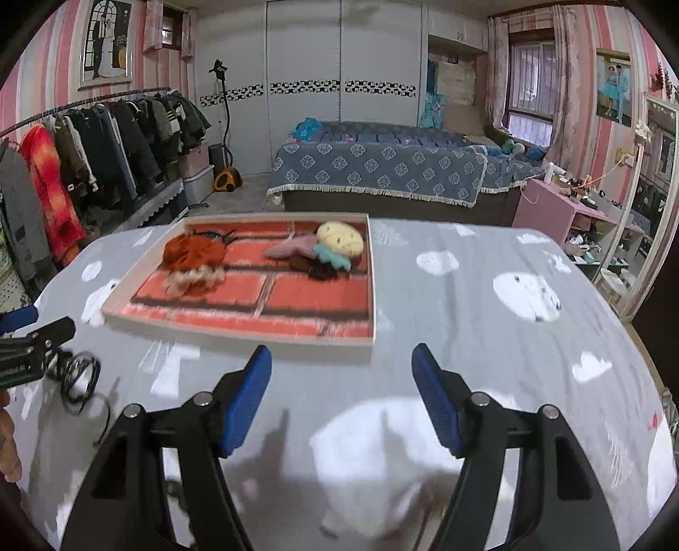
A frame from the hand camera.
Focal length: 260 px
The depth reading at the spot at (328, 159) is 1.4 metres.
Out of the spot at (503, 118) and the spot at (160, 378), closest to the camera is the spot at (160, 378).
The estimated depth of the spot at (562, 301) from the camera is 0.3 metres.
